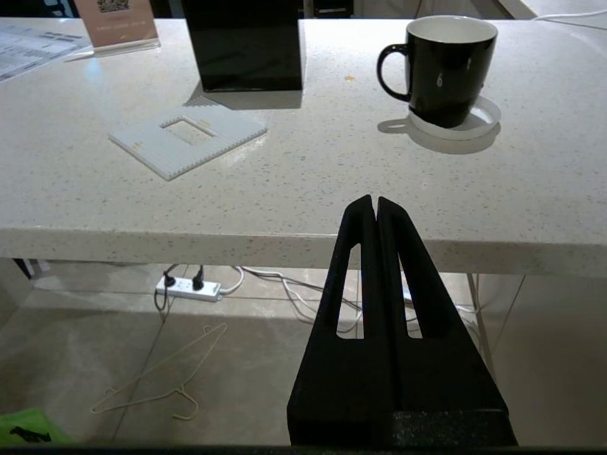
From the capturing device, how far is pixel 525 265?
337mm

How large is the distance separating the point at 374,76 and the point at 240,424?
37.81 inches

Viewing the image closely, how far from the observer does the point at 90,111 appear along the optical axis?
53.7 centimetres

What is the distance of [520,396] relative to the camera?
2.799ft

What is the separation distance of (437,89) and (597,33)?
480mm

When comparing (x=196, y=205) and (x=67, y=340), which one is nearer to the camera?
(x=196, y=205)

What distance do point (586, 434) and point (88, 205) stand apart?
76.6 cm

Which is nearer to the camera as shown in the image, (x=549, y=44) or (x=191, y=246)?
(x=191, y=246)

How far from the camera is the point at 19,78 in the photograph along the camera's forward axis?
2.080 feet

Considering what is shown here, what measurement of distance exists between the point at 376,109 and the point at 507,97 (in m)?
0.17

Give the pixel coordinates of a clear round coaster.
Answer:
(472,124)

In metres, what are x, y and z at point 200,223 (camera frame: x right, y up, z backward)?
(-0.087, 0.003, -0.362)

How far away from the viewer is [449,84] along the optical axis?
0.42 metres

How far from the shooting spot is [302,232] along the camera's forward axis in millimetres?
344

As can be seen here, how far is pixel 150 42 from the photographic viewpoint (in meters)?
0.72

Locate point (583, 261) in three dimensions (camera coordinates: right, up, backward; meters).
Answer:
(0.238, -0.029, -0.326)

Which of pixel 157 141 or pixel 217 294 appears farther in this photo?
pixel 217 294

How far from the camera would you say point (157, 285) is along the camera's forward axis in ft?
4.71
